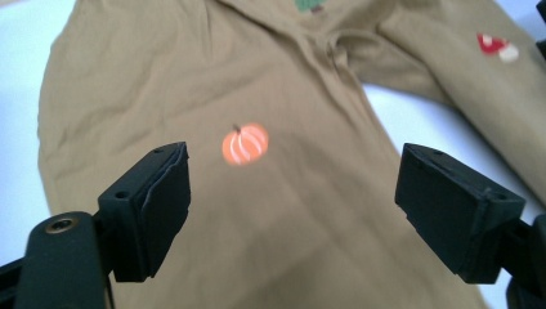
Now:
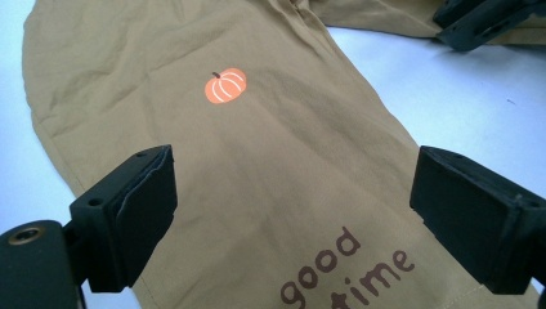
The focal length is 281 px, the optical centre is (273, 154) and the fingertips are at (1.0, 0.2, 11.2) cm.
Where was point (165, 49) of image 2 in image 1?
[186, 93]
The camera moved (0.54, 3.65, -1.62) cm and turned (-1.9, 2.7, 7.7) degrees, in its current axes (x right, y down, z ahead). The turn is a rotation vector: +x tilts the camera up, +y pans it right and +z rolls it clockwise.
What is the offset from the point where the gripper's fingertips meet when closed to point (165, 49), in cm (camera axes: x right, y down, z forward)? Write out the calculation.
Same point in image 1: (186, 93)
Lens distortion: small
With the camera's turn undone = (186, 93) rotated by (1.9, -2.7, -7.7) degrees = (162, 96)
Parallax in y = 96 - 49 = 47 px
Pixels from centre = 96 - 154 = -58 px
Depth = (focal length · move down - pixels from centre · move ahead) / parallax = (281 · 3.65 - (-58) · (-1.62)) / 47 = (1025.65 - 93.96) / 47 = 931.69 / 47 = 19.8 cm
Right of the camera = (x - centre x) · depth / focal length = (165 - 273) · 19.8 / 281 = -7.6 cm
Down from the camera = (y - centre y) · depth / focal length = (49 - 154) · 19.8 / 281 = -7.4 cm
Offset = (right, down, depth) - fingertips = (-7.6, -7.4, 19.8) - (1.0, 0.2, 11.2) = (-8.6, -7.6, 8.6) cm
Between the fingers? no
